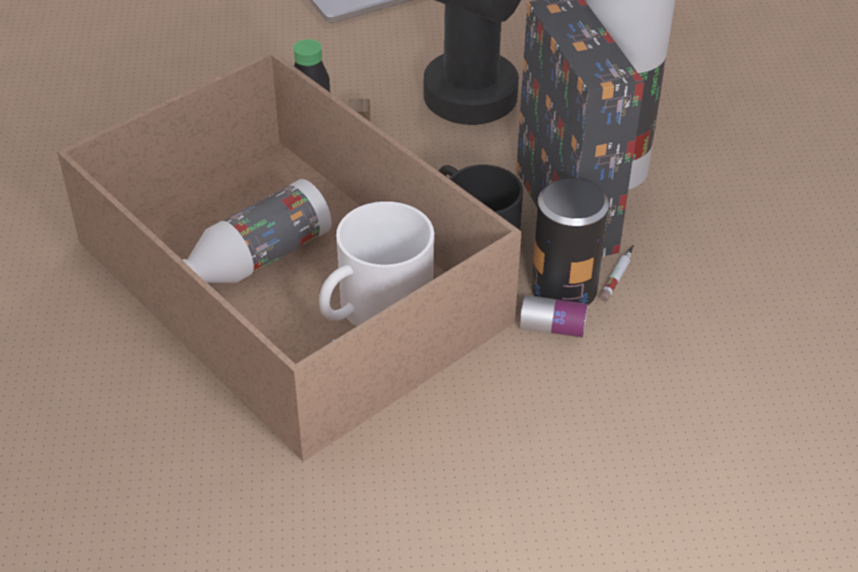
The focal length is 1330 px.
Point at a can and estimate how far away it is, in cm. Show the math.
Pixel: (569, 240)
Edges: (560, 299), (576, 179)
Size in pixels = sqrt((576 - 560)^2 + (299 - 179)^2) = 121 px
True size: about 11.9 cm
Depth = focal length * true size / size in pixels = 1330 * 11.9 / 121 = 130.8 cm
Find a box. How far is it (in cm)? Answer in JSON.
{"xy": [577, 107], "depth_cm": 124.2}
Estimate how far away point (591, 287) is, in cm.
129.6
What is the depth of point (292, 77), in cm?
140.1
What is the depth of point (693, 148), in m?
1.496
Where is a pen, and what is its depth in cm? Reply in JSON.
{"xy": [616, 275], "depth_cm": 133.5}
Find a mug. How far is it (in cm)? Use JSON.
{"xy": [379, 245], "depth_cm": 132.3}
